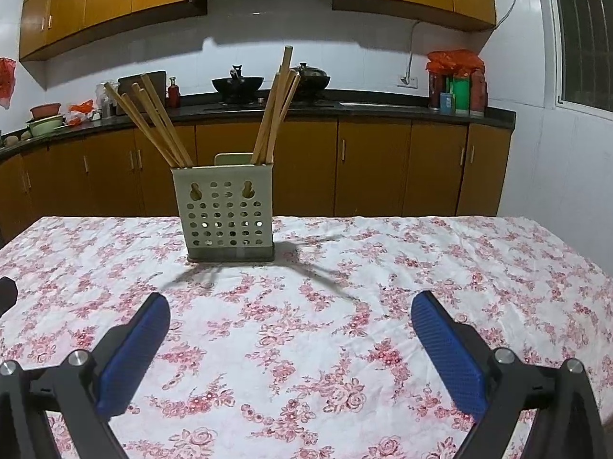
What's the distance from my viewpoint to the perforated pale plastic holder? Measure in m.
0.378 m
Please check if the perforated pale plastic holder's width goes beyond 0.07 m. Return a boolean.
true
